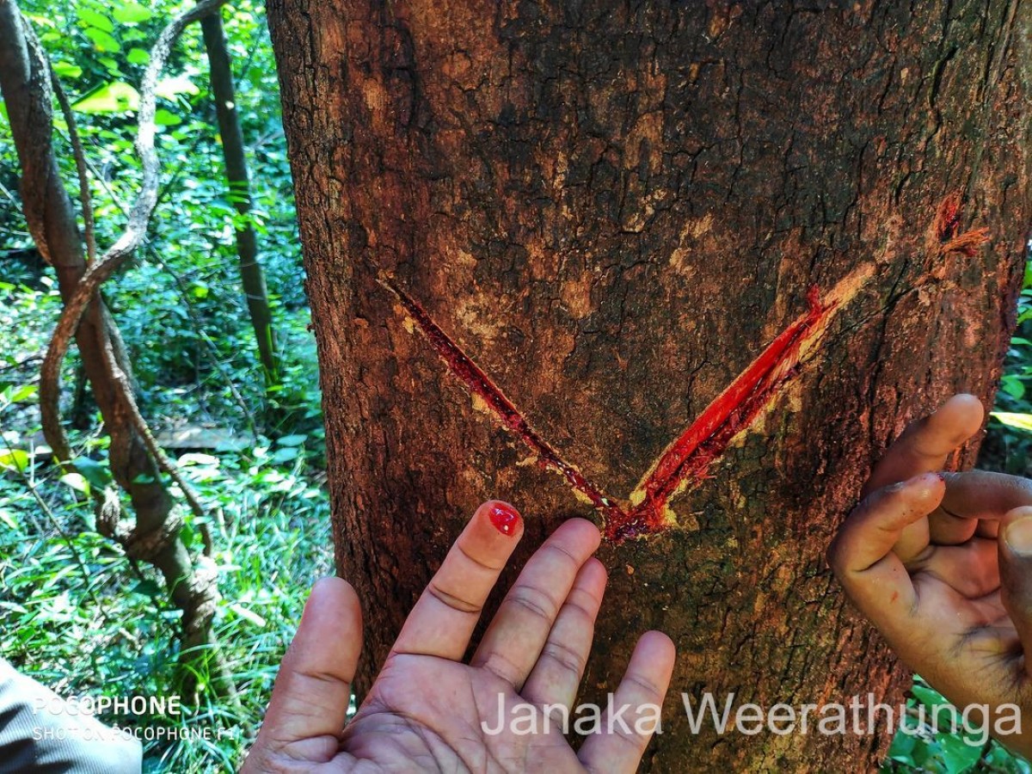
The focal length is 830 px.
viewer distance to the v-shaped cut in bark (centimeters):
36.4
camera-to-thin tree branch at x=77, y=159 distance (centimeters):
77.6
the v-shaped cut in bark at x=687, y=444 to the thin tree branch at x=77, y=159 dist (centimeters):
67.8
